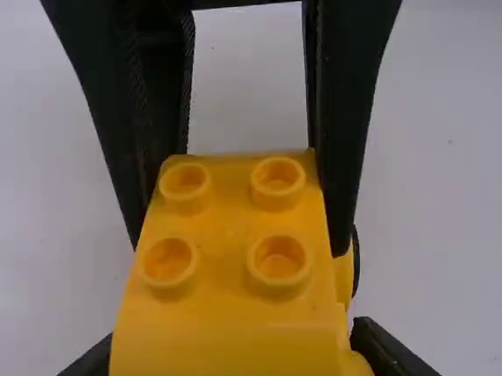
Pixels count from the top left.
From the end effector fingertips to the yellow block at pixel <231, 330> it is 4.8 cm.
